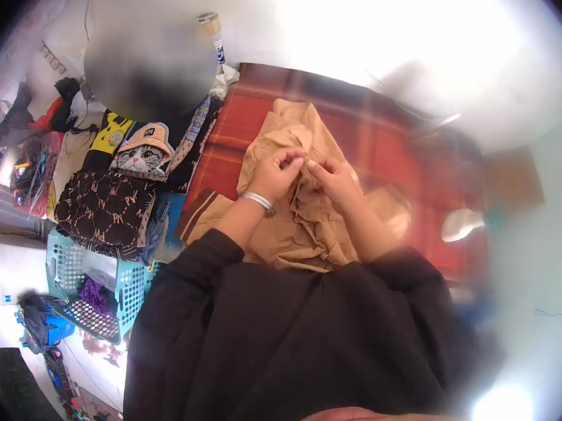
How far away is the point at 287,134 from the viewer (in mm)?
432

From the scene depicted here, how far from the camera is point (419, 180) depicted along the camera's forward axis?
568mm

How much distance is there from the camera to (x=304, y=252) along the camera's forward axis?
1.547ft

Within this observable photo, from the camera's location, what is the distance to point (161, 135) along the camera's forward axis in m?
0.46

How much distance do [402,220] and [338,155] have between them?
0.24 m

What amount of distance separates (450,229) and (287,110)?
0.59 metres

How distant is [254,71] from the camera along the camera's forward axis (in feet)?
2.06

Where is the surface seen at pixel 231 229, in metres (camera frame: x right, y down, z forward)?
(-0.082, 0.032, 0.356)

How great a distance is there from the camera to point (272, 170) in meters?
0.36

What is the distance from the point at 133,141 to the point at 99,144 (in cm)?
17.8

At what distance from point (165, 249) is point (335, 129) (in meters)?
0.58

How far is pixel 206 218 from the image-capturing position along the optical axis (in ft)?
1.64

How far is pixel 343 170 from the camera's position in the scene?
38.9cm

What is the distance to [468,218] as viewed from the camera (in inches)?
17.06

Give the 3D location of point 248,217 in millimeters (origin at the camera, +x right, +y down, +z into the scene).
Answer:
(-55, 11, 360)

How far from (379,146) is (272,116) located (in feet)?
1.07

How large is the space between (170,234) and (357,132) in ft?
1.96

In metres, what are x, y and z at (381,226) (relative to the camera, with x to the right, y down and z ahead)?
(0.185, 0.028, 0.371)
